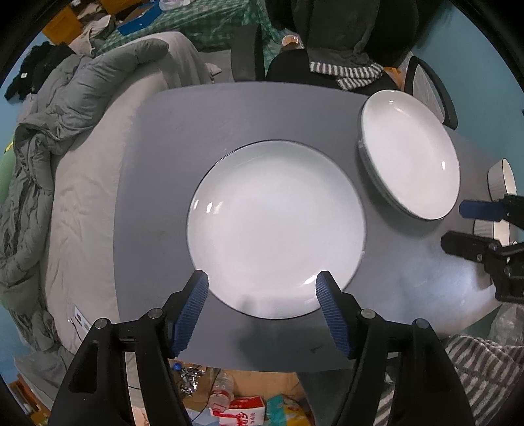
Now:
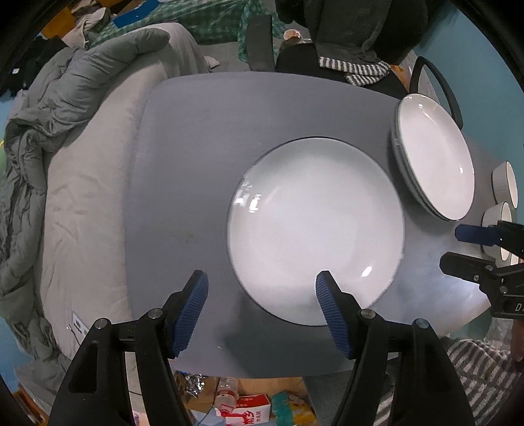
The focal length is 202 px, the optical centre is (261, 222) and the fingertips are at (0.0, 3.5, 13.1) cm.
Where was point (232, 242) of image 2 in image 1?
[191, 241]
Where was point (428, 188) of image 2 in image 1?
[402, 188]
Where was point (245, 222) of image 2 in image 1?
[203, 223]
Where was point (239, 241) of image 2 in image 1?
[198, 241]
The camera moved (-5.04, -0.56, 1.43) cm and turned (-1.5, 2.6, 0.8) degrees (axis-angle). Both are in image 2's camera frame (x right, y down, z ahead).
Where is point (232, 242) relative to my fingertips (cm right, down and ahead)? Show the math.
Same point in image 1: (191, 241)
Lens distortion: too large to triangulate
Depth by eye ≈ 16.1 cm
Right of the camera = (x - centre x) · depth / focal length = (232 - 261) · 16.1 / 202 = -2.3 cm
Down from the camera = (y - centre y) · depth / focal length = (242 - 222) · 16.1 / 202 = 1.6 cm
From the fingertips = (right, down, depth) - fingertips = (-2.3, 1.6, 16.1) - (0.0, 3.5, 13.1) = (-2.3, -1.9, 3.0) cm
Would closing now pinch that exact spot? no
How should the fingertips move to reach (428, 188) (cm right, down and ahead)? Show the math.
Same point in image 1: (402, 188)
Lens distortion: too large to triangulate
Depth by eye ≈ 18.3 cm
Right of the camera ≈ 20.7 cm
Down from the camera ≈ -4.1 cm
From the fingertips = (right, down, depth) - fingertips = (20.7, -4.1, 18.3) - (0.0, 3.5, 13.1) = (20.7, -7.6, 5.2) cm
Would closing now pinch that exact spot? no
